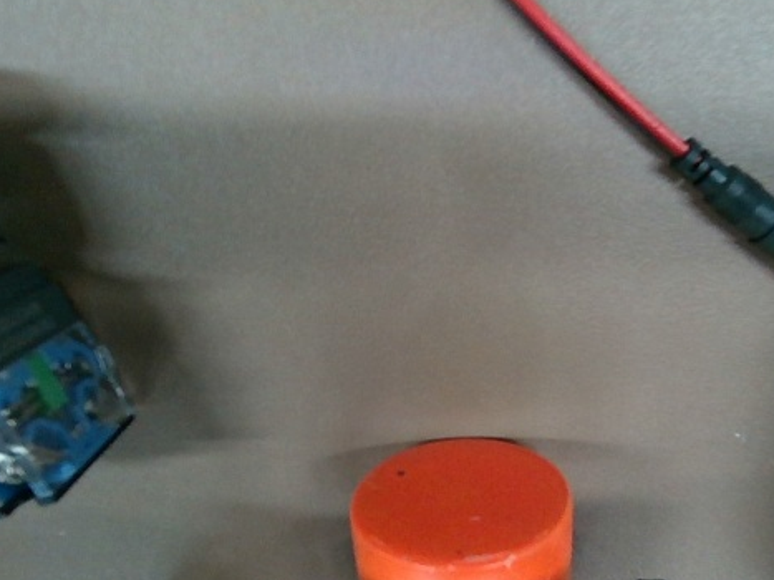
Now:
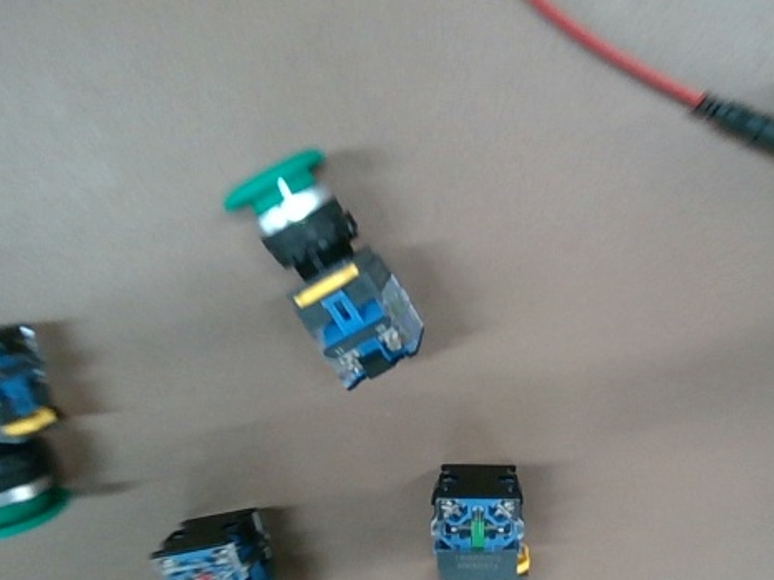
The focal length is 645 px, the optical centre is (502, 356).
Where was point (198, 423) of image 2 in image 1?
out of view
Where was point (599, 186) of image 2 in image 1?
[480, 252]
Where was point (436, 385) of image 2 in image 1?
[154, 508]
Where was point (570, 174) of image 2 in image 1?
[434, 221]
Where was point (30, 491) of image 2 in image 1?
out of view
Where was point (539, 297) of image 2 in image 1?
[347, 408]
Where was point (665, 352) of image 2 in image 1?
hidden
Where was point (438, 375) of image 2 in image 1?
[158, 494]
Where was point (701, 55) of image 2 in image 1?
[705, 69]
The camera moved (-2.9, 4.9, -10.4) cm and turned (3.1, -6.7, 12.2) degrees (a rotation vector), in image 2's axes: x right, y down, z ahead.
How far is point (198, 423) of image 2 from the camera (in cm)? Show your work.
Match in image 1: out of view, so can't triangulate
Estimated depth ≈ 26.7 cm
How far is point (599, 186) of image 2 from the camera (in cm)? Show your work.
Match in image 1: (480, 252)
Lens distortion: small
Without the rotation = (480, 252) rotated by (-3.1, 6.7, -12.2) degrees = (537, 286)
Parallax in y = 286 - 186 = 100 px
Pixels from centre = 286 - 356 = -70 px
Depth = (focal length × move down - pixels from centre × move ahead) / parallax = (645 × 4.9 - (-70) × (-10.4)) / 100 = (3160.5 - 728) / 100 = 2432.5 / 100 = 24.3 cm
